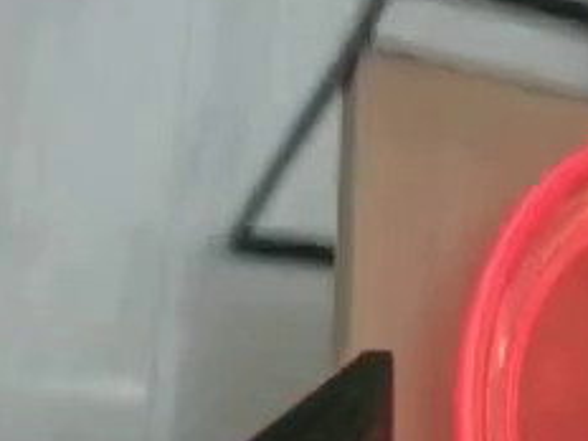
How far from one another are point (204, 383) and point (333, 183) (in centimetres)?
10.0

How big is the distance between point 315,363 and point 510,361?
162 millimetres

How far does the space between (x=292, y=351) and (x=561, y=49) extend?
214 millimetres

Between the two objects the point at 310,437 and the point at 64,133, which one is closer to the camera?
the point at 310,437

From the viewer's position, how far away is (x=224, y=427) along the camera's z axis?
314 mm

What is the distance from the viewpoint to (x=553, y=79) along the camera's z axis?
406mm

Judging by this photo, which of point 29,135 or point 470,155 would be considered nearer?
point 470,155

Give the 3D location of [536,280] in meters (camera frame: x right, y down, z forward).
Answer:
(0.056, 0.014, 0.184)

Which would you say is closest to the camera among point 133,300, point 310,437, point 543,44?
point 310,437

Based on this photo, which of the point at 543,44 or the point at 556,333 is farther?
the point at 543,44

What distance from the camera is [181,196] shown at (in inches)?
13.24

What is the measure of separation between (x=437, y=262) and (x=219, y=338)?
0.15m

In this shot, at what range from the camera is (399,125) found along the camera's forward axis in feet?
0.66

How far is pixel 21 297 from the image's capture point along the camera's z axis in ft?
1.01

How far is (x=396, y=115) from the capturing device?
0.660 feet

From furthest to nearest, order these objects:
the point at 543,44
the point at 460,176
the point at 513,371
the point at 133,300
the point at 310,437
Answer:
the point at 543,44 → the point at 133,300 → the point at 460,176 → the point at 513,371 → the point at 310,437

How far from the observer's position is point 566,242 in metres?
0.19

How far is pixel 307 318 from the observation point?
33.5 cm

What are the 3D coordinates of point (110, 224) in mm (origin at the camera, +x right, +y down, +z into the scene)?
(-67, 2, 326)

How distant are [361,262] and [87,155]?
17.5cm

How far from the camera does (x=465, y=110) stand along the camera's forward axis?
0.678 ft

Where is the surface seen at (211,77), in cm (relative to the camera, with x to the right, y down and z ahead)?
(-3.3, -5.9, 35.5)

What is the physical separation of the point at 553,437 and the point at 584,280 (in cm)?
3.8
